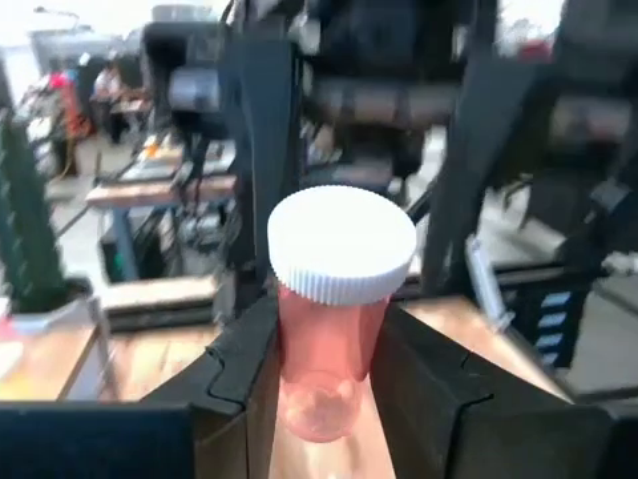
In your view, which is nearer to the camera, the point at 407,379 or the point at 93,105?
the point at 407,379

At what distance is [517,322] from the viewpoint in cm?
78.6

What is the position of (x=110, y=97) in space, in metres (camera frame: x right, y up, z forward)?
(-2.295, 1.562, 4.600)

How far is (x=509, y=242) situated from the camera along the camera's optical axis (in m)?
3.31

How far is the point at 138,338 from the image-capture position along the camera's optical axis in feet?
2.18

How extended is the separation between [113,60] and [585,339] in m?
4.86

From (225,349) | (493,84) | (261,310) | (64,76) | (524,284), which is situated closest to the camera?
(225,349)

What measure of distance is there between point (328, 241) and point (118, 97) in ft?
17.36

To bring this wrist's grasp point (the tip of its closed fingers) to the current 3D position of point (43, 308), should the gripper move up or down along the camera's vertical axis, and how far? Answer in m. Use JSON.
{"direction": "down", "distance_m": 0.062}

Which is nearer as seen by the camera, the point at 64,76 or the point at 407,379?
the point at 407,379

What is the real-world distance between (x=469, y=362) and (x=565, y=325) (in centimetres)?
85.7

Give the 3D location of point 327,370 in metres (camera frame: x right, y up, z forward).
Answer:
(0.002, -0.028, 0.091)

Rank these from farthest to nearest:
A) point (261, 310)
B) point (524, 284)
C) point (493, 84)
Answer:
point (524, 284), point (493, 84), point (261, 310)

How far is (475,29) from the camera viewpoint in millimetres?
166

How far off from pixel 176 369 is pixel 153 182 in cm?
127.0

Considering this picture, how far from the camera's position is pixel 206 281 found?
0.82m

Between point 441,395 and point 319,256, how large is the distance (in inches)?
1.15

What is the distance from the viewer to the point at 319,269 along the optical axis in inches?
2.86

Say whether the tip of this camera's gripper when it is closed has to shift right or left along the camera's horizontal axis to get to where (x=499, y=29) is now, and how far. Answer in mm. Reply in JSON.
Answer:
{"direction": "right", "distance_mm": 64}

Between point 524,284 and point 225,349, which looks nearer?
point 225,349

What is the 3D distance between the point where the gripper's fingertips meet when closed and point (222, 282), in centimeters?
69.2

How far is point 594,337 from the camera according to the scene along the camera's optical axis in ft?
7.08

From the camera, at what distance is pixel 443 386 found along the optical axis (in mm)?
66

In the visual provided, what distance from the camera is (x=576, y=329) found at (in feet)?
2.67

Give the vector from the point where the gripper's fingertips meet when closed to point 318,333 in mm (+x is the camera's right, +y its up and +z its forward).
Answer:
(-3, 2, -26)

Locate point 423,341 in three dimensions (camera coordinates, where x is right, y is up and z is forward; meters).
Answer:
(0.019, -0.019, 0.081)

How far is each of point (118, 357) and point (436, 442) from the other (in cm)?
65.0
